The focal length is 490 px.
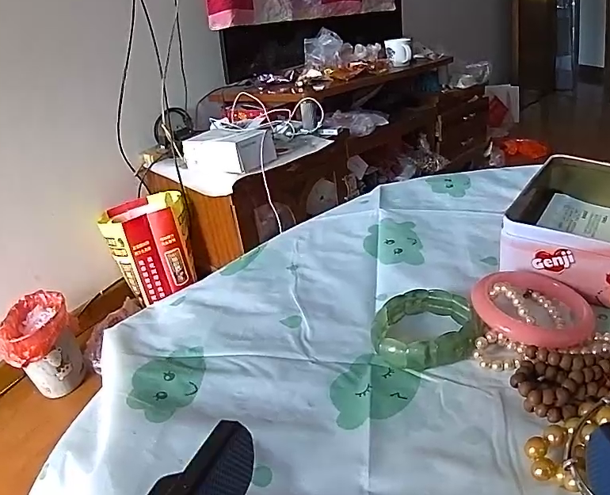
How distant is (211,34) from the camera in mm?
1514

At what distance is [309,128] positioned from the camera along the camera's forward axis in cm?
138.5

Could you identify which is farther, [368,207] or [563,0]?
[563,0]

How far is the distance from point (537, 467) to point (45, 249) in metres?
1.468

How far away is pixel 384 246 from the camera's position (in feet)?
1.237

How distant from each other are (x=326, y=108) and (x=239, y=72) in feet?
1.026

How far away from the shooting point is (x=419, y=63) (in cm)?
165.8

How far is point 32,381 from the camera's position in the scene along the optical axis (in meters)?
1.292

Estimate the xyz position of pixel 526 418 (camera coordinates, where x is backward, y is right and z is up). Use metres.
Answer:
(-0.215, 0.109, -0.086)

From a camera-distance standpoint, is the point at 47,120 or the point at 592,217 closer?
the point at 592,217

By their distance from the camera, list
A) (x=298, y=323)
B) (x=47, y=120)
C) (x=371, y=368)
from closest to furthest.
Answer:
(x=371, y=368)
(x=298, y=323)
(x=47, y=120)

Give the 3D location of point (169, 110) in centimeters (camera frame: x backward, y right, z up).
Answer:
(-149.4, -45.2, 44.0)

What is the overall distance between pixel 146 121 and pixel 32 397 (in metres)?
0.891

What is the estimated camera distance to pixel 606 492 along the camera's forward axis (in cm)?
8.1

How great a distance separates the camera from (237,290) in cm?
35.2

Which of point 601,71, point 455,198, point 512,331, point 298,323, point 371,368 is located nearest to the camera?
point 512,331

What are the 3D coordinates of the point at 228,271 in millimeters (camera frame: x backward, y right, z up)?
(-382, -61, -18)

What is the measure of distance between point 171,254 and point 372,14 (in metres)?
1.219

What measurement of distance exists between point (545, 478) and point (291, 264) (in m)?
0.241

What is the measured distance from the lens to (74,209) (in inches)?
54.12

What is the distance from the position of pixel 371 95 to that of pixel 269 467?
173.8cm

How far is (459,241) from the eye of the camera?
375mm

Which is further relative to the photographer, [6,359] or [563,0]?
[563,0]
